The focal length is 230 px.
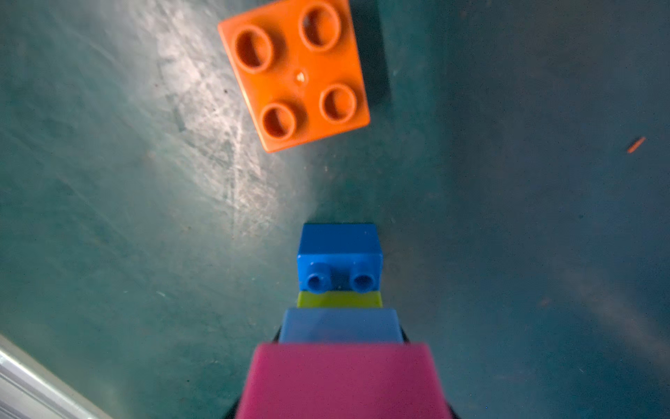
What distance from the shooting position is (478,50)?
0.08m

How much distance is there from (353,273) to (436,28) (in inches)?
3.18

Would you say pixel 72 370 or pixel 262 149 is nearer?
pixel 262 149

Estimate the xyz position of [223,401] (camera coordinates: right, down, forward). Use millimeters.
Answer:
(-75, 125, 159)

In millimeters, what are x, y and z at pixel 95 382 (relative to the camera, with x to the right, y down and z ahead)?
(-148, 103, 146)

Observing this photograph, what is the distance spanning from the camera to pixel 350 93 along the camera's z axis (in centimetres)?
6.4

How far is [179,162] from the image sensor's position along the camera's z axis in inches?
3.53

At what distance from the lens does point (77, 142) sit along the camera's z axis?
86 mm

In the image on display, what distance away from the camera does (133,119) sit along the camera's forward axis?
8.3 centimetres

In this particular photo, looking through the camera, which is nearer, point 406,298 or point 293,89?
point 293,89

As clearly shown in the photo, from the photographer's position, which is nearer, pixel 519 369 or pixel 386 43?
pixel 386 43

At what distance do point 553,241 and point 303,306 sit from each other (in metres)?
0.12

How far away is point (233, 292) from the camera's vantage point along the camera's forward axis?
118mm

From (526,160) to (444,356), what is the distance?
0.12m

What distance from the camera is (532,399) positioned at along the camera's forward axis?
0.556 ft

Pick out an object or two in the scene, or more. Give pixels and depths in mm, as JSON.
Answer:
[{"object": "orange brick", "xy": [295, 73], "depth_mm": 64}]

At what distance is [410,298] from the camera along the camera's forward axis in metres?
0.12

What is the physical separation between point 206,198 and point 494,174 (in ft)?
0.39
